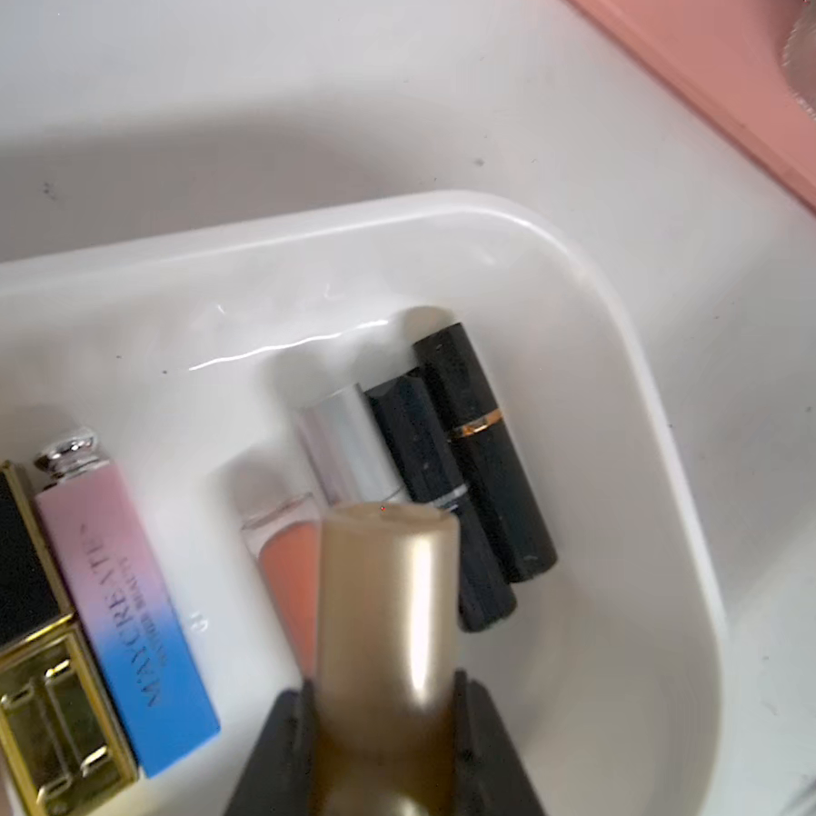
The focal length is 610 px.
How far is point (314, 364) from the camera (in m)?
0.20
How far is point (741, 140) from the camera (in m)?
0.28
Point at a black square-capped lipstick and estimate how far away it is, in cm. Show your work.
Pixel: (450, 367)
Edges: (437, 333), (534, 575)
Span in the image = sqrt((534 - 437)^2 + (575 - 333)^2) = 261 px
Physical span: about 7.8 cm
Distance = focal length * physical span / span in the image = 610 * 7.8 / 261 = 18.2 cm
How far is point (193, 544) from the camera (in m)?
0.17
